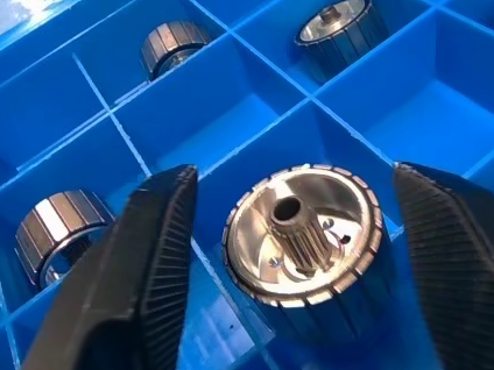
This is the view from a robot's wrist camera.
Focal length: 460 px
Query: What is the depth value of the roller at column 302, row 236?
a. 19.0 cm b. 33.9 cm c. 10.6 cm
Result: c. 10.6 cm
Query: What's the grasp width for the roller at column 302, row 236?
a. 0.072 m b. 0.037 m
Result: b. 0.037 m
